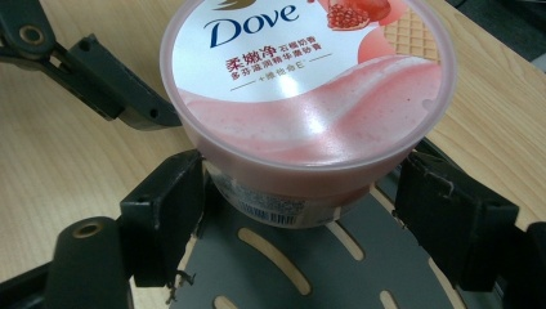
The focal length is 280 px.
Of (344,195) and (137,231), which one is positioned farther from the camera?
(344,195)

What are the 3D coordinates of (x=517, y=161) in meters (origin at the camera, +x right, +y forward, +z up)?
(0.192, 0.218, -0.006)

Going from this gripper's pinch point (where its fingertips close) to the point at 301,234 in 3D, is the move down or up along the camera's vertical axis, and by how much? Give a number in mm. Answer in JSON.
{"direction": "down", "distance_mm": 45}

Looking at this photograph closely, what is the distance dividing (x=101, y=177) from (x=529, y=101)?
0.357 metres

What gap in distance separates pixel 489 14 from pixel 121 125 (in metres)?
1.711

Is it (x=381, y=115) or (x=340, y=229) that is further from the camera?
(x=340, y=229)

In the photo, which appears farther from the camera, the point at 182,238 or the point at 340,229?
the point at 340,229

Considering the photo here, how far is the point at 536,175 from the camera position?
214 millimetres

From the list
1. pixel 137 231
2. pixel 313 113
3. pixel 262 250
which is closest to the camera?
pixel 137 231

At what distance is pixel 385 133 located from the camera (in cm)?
8.0

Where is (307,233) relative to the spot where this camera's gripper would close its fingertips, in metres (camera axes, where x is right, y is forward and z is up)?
(0.013, 0.067, -0.045)

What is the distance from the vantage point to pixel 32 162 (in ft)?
0.620

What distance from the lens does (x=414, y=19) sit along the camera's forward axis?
0.272ft

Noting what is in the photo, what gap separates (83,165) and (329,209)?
0.176 m

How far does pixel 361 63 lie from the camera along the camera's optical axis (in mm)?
87

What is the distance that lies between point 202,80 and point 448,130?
8.55 inches

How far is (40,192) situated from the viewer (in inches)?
7.10

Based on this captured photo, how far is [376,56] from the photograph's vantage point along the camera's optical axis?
0.080m

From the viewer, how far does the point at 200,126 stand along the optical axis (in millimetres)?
80

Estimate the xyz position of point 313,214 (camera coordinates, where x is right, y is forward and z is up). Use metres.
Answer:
(0.015, 0.102, -0.022)

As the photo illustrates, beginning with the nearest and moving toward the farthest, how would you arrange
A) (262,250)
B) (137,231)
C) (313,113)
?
(137,231)
(313,113)
(262,250)

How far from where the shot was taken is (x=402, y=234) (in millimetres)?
183

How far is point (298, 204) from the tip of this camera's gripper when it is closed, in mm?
22

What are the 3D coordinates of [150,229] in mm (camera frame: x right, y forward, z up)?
(-27, 62, -17)

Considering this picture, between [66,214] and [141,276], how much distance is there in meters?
0.151

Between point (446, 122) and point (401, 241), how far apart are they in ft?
0.372

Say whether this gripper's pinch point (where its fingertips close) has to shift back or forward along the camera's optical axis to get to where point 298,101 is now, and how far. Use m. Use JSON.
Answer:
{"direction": "back", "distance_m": 0.028}
